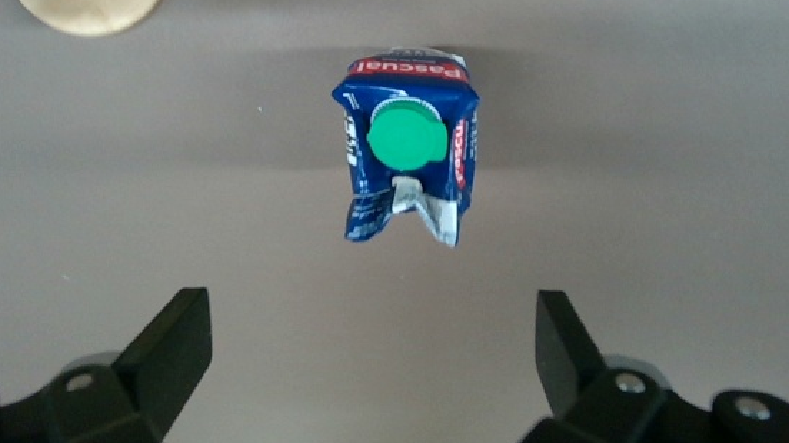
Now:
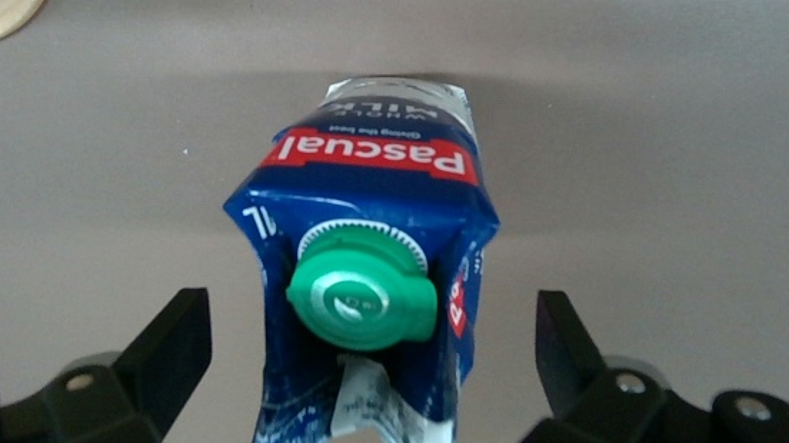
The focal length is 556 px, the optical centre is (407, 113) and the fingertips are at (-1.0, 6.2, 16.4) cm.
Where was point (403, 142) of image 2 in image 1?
[425, 64]
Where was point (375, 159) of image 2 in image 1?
[410, 71]
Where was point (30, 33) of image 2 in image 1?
[149, 25]
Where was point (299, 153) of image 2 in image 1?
[368, 69]
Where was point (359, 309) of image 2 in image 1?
[406, 142]
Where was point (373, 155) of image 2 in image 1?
[409, 69]
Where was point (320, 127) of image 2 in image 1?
[378, 59]
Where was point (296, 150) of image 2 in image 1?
[366, 68]
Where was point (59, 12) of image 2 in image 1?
[170, 9]
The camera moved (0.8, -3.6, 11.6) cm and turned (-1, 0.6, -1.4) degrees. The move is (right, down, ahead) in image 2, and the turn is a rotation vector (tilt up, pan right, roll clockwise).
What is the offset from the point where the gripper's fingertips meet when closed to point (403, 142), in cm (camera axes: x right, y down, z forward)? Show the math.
Match in image 1: (425, 64)
Lens distortion: small
Corrected for the turn = (425, 64) rotated by (1, -0.6, 1.4) degrees = (421, 55)
Disparity in y = 55 - 142 = -87 px
Pixels from centre = 55 - 113 = -58 px
Depth = (focal length * move down - pixels from centre * move ahead) / disparity = (556 * (-3.6) - (-58) * 11.6) / (-87) = (-2001.6 - (-672.8)) / (-87) = -1328.8 / (-87) = 15.3 cm
Right of the camera = (x - centre x) * depth / focal length = (403 - 407) * 15.3 / 556 = -0.1 cm
Down from the camera = (y - centre y) * depth / focal length = (142 - 113) * 15.3 / 556 = 0.8 cm
From the fingertips = (right, down, depth) - fingertips = (-0.1, 0.8, 15.3) - (-1.0, 6.2, 16.4) = (0.9, -5.4, -1.1) cm
If I closed now, would that point be between the fingertips? no
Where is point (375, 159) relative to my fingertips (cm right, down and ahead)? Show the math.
Match in image 1: (410, 71)
Lens distortion: small
Corrected for the turn = (410, 71) rotated by (1, -0.6, 1.4) degrees = (405, 61)
Disparity in y = 61 - 159 = -98 px
Pixels from centre = 61 - 113 = -52 px
Depth = (focal length * move down - pixels from centre * move ahead) / disparity = (556 * (-3.6) - (-52) * 11.6) / (-98) = (-2001.6 - (-603.2)) / (-98) = -1398.4 / (-98) = 14.3 cm
Right of the camera = (x - centre x) * depth / focal length = (375 - 407) * 14.3 / 556 = -0.8 cm
Down from the camera = (y - centre y) * depth / focal length = (159 - 113) * 14.3 / 556 = 1.2 cm
From the fingertips = (right, down, depth) - fingertips = (-0.8, 1.2, 14.3) - (-1.0, 6.2, 16.4) = (0.2, -5.0, -2.1) cm
If I closed now, would that point be between the fingertips? no
